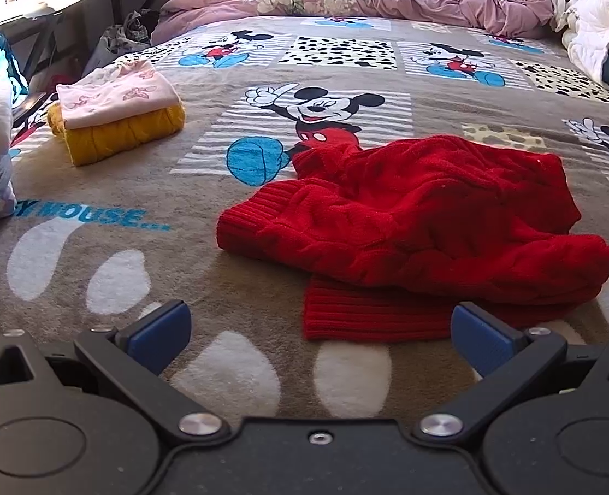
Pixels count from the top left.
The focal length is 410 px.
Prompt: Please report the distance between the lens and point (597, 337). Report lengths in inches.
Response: 11.4in

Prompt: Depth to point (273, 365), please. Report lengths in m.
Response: 0.291m

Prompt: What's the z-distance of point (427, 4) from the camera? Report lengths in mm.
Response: 1305mm

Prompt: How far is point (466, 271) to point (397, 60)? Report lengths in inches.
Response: 29.1in

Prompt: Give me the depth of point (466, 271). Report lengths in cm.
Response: 29.5cm

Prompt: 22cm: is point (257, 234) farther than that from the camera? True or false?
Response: true

